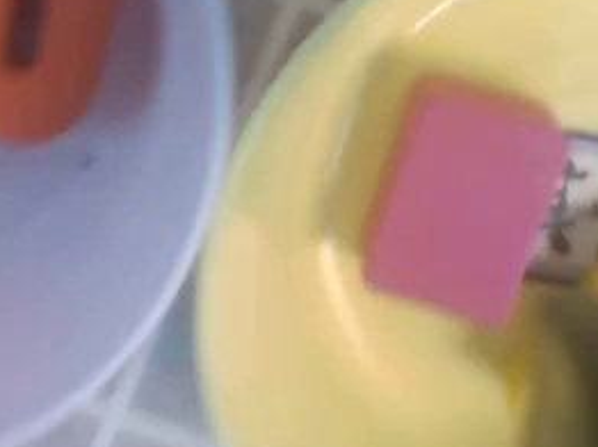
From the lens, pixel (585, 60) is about 20.7 centimeters away.
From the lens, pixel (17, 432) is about 18.2 centimeters away.
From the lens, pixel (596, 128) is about 21.1 centimeters away.
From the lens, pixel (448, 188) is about 20.3 centimeters away.
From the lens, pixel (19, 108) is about 19.7 centimeters away.
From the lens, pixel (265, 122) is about 16.3 centimeters away.
